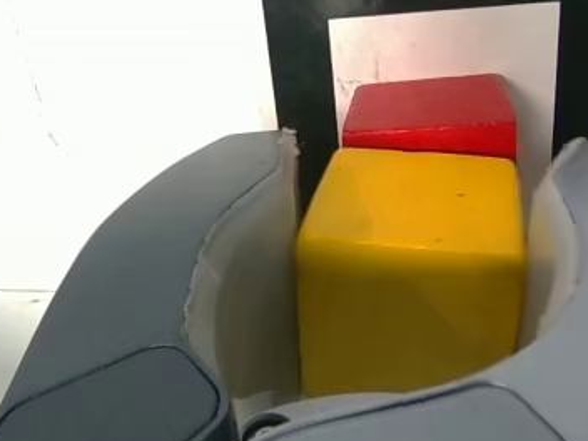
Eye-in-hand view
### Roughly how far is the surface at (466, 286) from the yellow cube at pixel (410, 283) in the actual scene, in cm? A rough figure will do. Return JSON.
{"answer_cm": 1}

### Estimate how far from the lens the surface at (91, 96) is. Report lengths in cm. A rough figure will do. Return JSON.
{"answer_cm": 20}

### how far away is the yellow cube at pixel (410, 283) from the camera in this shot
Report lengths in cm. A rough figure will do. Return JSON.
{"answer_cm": 12}

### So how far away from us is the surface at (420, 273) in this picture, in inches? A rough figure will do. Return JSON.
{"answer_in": 5}

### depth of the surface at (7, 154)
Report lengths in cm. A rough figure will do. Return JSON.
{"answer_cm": 22}

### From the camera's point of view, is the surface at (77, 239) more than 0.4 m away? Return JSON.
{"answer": false}

